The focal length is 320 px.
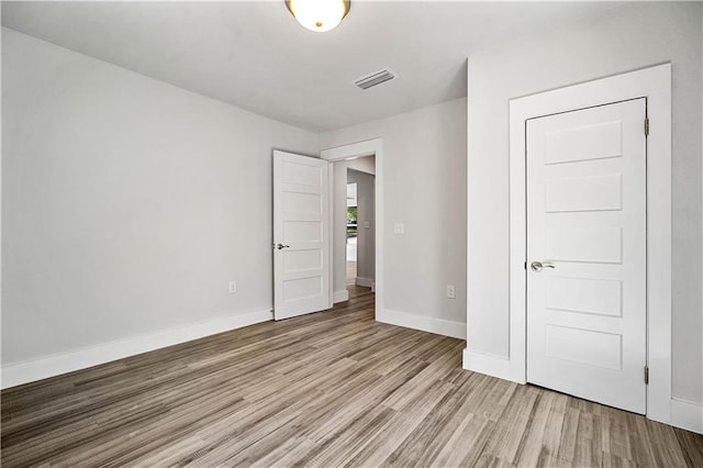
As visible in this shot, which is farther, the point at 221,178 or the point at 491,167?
the point at 221,178

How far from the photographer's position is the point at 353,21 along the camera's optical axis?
7.18 ft

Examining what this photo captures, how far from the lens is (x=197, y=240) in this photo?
11.1ft

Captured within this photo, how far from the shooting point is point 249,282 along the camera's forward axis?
3902mm

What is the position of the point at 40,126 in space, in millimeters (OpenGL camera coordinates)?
(-2387, 821, -2432)

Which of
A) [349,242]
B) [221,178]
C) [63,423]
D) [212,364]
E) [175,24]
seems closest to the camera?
[63,423]

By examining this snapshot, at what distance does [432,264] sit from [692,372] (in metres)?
2.18

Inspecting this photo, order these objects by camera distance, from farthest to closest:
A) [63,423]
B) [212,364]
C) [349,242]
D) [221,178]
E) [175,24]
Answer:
[349,242], [221,178], [212,364], [175,24], [63,423]

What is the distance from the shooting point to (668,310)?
6.20 ft

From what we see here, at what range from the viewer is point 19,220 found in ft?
7.67

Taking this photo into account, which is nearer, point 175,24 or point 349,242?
point 175,24

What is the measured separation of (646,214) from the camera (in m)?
1.96

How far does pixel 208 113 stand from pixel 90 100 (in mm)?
1039

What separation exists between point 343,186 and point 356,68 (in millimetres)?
2471

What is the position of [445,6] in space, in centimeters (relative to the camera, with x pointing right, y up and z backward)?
(61, 148, -206)

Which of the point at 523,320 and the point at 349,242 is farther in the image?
the point at 349,242

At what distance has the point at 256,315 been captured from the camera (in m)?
3.92

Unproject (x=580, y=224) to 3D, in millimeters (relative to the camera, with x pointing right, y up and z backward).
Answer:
(1565, 64, -2168)

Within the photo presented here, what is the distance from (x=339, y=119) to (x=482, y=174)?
2201 millimetres

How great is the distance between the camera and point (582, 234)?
2162 mm

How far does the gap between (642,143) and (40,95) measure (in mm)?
4252

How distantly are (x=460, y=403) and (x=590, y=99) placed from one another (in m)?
2.22

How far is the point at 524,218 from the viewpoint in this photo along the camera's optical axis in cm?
240
